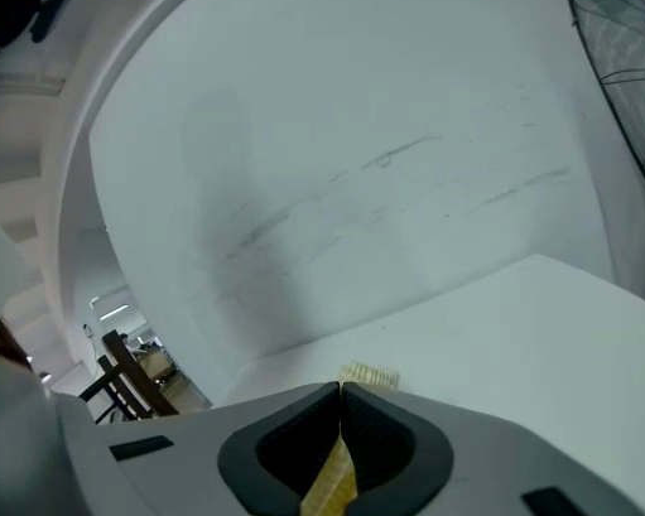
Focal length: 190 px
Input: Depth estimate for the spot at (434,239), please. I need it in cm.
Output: 32.2 centimetres
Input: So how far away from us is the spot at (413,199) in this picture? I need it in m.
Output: 0.319 metres
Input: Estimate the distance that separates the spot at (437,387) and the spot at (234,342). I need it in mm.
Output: 530 millimetres
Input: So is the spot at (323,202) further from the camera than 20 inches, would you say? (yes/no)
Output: no
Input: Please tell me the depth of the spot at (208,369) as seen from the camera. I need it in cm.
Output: 57.3 centimetres
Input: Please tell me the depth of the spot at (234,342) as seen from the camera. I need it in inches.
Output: 19.8 inches
